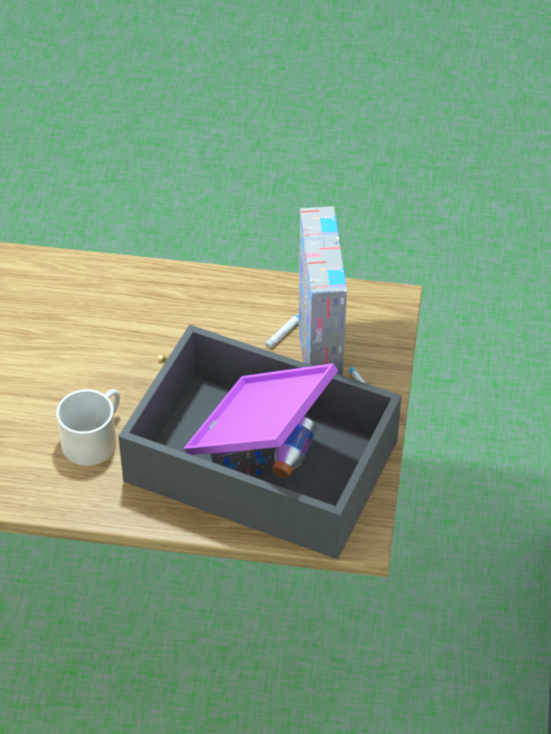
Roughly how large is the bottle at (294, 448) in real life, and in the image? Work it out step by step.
Actual span ≈ 10.3 cm
Edge pixels: (274, 472), (315, 425)
Apparent span = √((315 − 274)² + (472 − 425)²) = 62 px
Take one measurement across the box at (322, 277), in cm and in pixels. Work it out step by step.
Actual span ≈ 25.9 cm
Edge pixels: (321, 365), (324, 207)
Apparent span = √((324 − 321)² + (365 − 207)²) = 158 px
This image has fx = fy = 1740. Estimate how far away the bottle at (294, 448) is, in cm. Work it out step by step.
Depth = focal length × actual span / apparent span = 1740 × 10.3 / 62 = 289.1 cm
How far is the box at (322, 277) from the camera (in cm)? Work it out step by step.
Depth = focal length × actual span / apparent span = 1740 × 25.9 / 158 = 285.2 cm
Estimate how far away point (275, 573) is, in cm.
356.3
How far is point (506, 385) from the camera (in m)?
3.890
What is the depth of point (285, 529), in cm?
274.3
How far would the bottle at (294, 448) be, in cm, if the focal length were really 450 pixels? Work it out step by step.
Depth = focal length × actual span / apparent span = 450 × 10.3 / 62 = 74.8 cm
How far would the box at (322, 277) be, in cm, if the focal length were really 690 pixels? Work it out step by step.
Depth = focal length × actual span / apparent span = 690 × 25.9 / 158 = 113.1 cm
